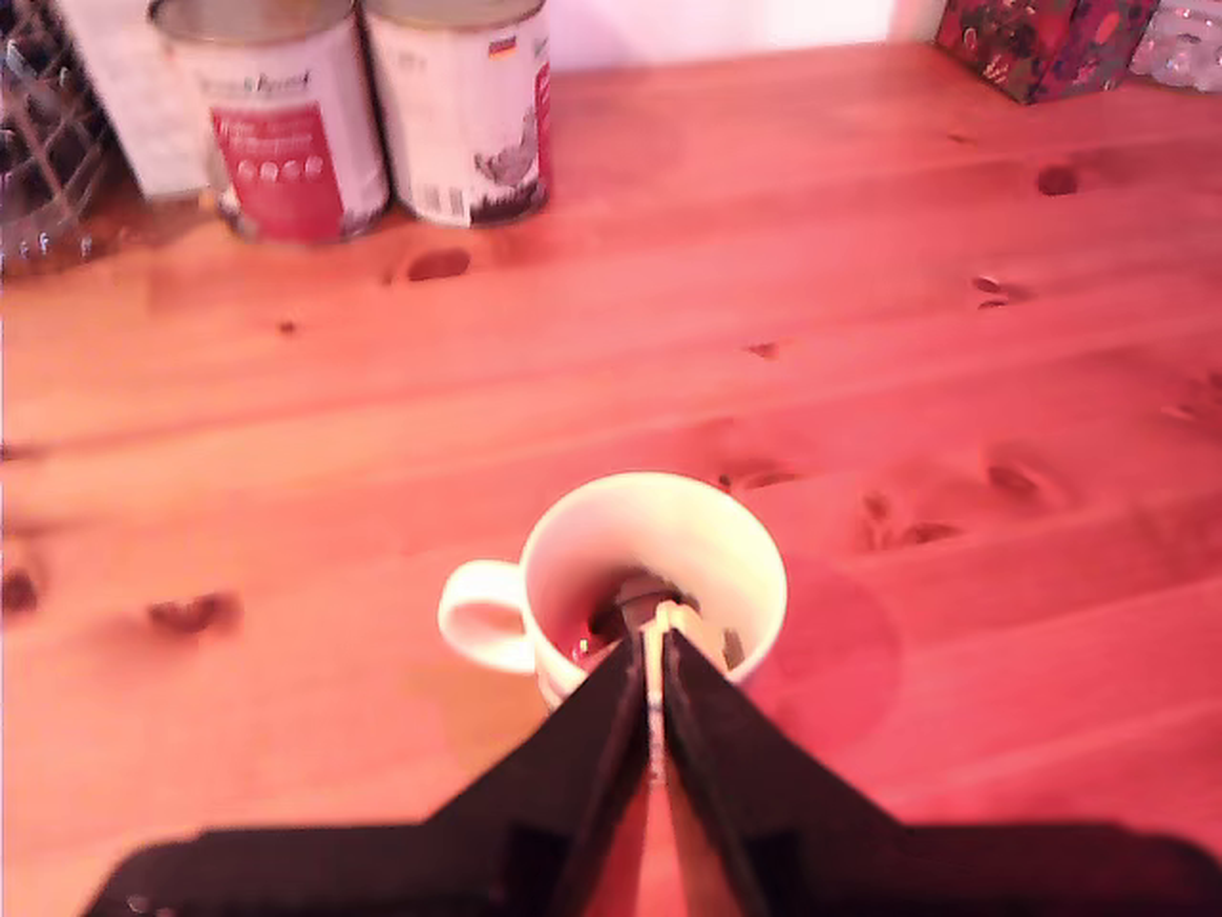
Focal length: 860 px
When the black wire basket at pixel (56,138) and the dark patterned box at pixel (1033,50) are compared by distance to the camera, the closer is the black wire basket.
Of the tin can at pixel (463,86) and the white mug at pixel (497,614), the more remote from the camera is the tin can.
